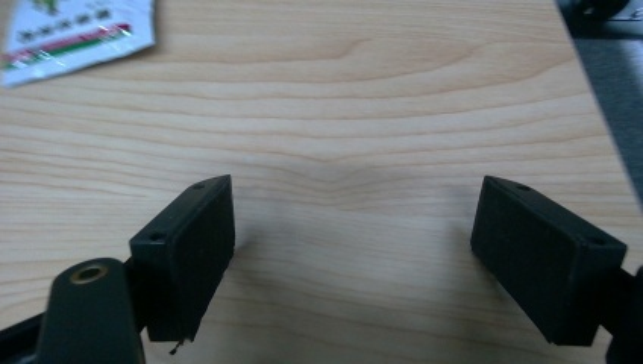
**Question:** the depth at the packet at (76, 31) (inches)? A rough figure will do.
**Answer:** Around 6in.

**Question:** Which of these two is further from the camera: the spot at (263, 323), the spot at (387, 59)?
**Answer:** The spot at (387, 59).

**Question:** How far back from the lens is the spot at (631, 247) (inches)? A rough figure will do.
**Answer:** Around 4in.

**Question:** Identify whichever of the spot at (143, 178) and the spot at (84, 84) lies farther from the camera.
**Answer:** The spot at (84, 84).

